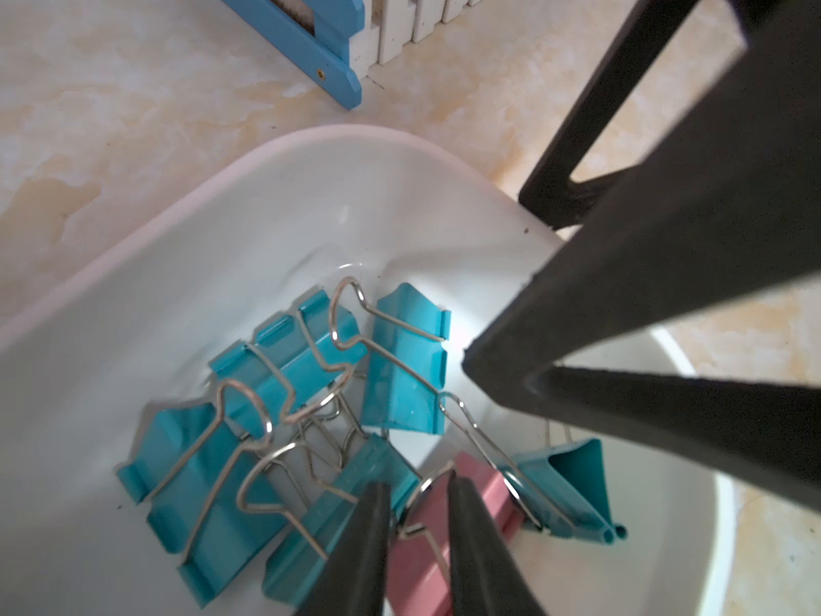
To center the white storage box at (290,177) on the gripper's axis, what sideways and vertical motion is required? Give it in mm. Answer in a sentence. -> Aligning the claw with the white storage box at (290,177) in the gripper's own frame takes 41 millimetres left and 72 millimetres up.
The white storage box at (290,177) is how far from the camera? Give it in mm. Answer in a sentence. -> Seen from the camera, the white storage box at (290,177) lies at a depth of 112 millimetres.
